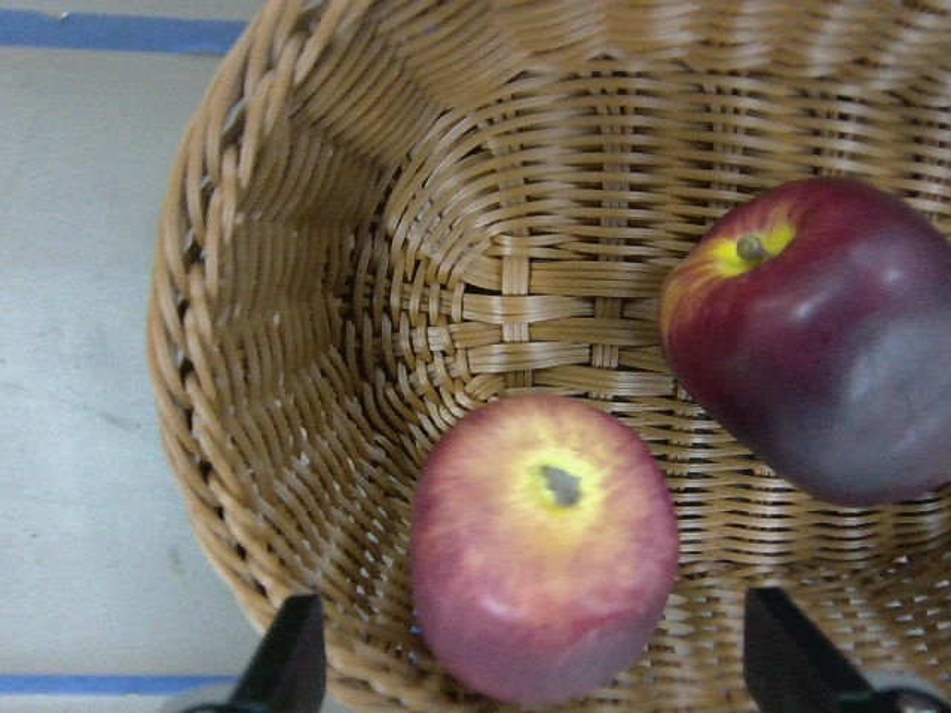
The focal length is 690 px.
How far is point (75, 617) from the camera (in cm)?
25.7
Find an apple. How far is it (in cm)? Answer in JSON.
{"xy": [543, 541], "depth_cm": 16.4}
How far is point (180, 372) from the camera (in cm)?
15.9
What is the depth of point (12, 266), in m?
0.21
